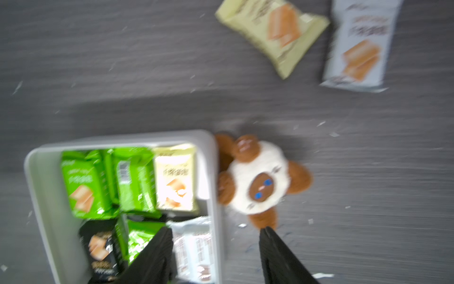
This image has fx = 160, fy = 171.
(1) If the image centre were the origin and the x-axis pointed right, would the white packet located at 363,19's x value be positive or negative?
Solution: positive
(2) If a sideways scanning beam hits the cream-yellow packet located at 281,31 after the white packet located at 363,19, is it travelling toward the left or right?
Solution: left
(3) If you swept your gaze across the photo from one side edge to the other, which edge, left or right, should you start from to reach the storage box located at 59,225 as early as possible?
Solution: left
